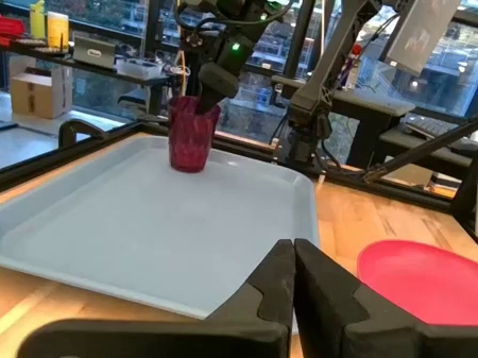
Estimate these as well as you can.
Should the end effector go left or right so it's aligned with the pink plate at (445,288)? Right, I think.
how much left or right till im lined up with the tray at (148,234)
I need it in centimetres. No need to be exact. Roughly 15 cm left for the tray at (148,234).
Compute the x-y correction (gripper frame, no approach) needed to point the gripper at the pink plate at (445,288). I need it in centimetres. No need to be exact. The gripper should go 24 cm right and 22 cm down.
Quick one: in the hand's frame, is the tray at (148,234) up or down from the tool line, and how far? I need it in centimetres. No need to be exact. The up/down offset of the tray at (148,234) from the tool axis, in the gripper's frame, is 13 cm down.
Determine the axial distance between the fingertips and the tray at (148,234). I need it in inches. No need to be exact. 11 in more.
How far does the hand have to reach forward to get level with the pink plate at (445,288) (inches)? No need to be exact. 12 in along the approach axis.
